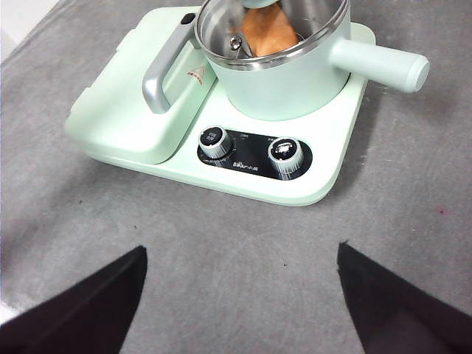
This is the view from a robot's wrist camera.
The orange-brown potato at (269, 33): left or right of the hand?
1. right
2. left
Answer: 1
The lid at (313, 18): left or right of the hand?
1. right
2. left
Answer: 1
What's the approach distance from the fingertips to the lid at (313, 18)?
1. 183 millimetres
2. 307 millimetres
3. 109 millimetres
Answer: 2
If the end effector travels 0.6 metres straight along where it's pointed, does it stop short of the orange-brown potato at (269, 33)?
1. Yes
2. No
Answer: 2
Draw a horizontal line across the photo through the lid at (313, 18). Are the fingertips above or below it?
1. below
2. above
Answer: 1
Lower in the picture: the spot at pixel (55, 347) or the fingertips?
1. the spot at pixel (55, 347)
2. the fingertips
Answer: 1
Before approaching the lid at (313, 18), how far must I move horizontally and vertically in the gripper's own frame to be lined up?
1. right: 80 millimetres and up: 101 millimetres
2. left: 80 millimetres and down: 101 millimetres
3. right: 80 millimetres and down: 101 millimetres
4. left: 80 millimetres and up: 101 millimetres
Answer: 1
